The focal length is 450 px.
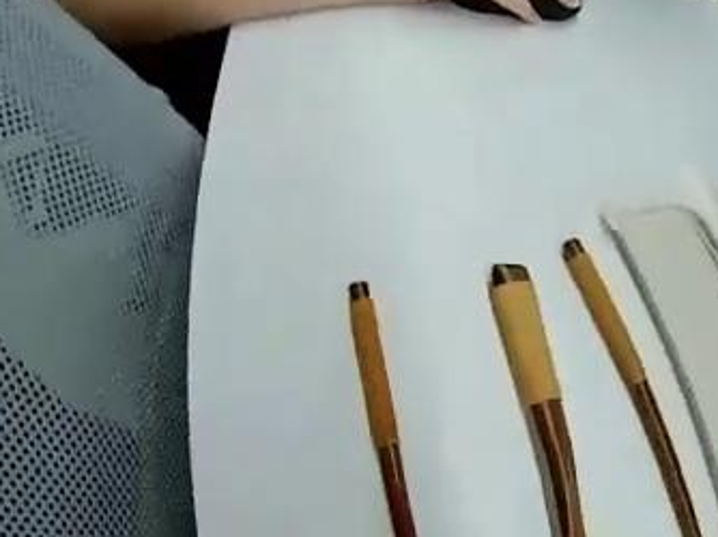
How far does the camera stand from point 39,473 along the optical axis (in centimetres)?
12.1

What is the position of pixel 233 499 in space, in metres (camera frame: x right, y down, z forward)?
(-0.044, 0.076, 0.136)

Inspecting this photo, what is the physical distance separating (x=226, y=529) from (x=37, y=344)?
0.318 feet

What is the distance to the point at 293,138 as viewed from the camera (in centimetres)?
21.8

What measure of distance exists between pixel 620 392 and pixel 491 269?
0.223 ft

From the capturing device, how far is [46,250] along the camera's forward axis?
147mm

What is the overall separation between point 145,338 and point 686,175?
11.08 inches

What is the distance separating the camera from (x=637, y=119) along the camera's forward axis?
216 millimetres

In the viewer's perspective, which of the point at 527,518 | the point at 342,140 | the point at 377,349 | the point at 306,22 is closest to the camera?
the point at 527,518

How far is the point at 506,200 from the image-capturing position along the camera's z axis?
0.188 m

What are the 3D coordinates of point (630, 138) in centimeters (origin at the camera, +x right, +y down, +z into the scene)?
(14.2, -7.7, 20.7)

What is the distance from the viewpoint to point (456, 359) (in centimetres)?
15.4

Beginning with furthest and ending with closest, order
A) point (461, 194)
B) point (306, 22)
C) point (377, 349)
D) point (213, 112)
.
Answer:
point (306, 22)
point (213, 112)
point (461, 194)
point (377, 349)

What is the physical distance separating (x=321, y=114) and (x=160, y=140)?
83 mm

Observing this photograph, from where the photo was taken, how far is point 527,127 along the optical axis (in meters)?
0.212

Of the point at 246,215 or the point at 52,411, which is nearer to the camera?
the point at 52,411

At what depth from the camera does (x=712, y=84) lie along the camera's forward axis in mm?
241

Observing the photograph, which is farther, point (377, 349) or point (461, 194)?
point (461, 194)

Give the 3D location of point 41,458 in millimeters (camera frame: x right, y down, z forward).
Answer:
(-117, 61, 125)

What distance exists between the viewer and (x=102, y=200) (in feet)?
0.580

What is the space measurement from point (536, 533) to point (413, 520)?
0.042 meters

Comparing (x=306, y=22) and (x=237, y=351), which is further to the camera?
(x=306, y=22)

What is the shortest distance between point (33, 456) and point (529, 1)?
1.193 feet
